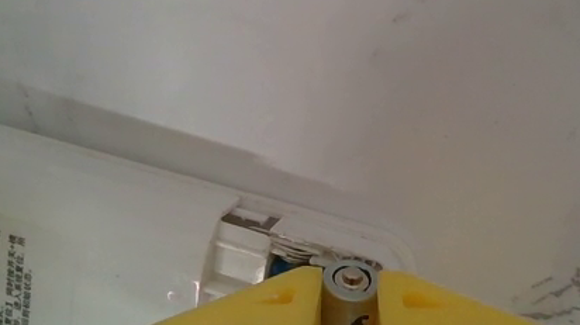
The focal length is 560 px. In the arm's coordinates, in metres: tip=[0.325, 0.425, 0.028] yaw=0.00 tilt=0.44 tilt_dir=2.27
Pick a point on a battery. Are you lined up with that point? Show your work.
Battery: at (351, 280)
Where the gripper would land: (349, 298)
Error right in the image ~ 0.002 m
Error up in the image ~ 0.006 m
Image right, in the arm's axes = (cos(yaw), sin(yaw)) = (cos(0.00), sin(0.00)) = (1.000, 0.000)
Image up, in the arm's axes = (-sin(yaw), cos(yaw)) = (0.000, 1.000)
Move = error right * image right + error up * image up = 0.002 * (1.000, 0.000) + 0.006 * (0.000, 1.000) = (0.002, 0.006) m
Target = tip + move = (0.325, 0.425) + (0.002, 0.006) = (0.327, 0.431) m
Distance to move = sqrt(0.002**2 + 0.006**2) = 0.006 m
Lined up (within 0.02 m)? 0.006 < 0.02, so yes
